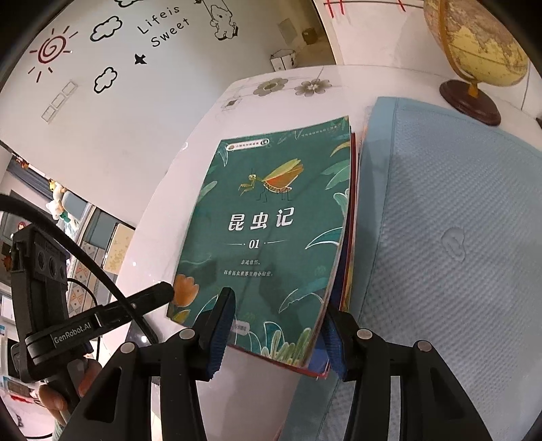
[request] I want the one farther from the camera, the spot at (308, 283) or the spot at (164, 81). Reply in plain English.
[reply] The spot at (164, 81) sits farther back.
[request] Looking at this photo, what's the depth of the spot at (185, 261)? Reply in plain English.
[reply] It's 19.6 cm away.
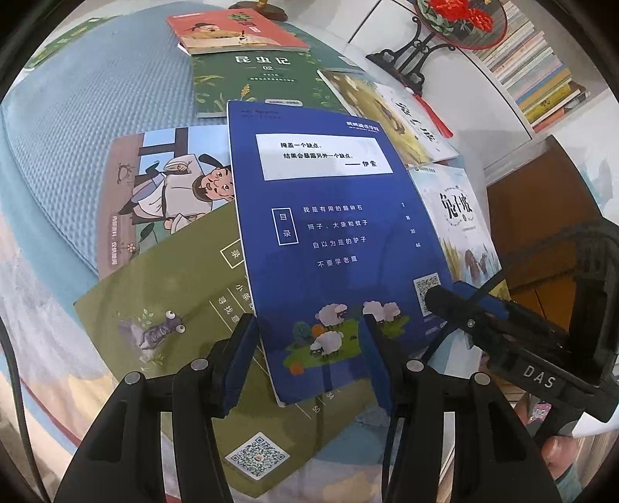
[request] I want the one farther from the camera, the spot at (372, 123) or the spot at (156, 294). Reply in plain English.
[reply] The spot at (372, 123) sits farther back.
[request] Looking at this photo, what's the depth of the spot at (353, 230)? Reply in plain English.
[reply] It's 16.2 cm away.
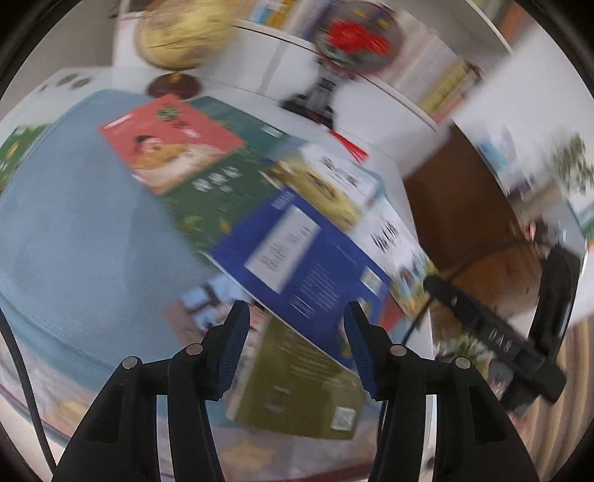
[request] I want the one farther from the camera, the spot at (228, 234) or the spot at (175, 308). Reply in plain English.
[reply] The spot at (228, 234) sits farther back.
[request] Looking at this photo, what's the depth of the spot at (261, 187)? Reply in plain English.
[reply] It's 32.7 cm away.
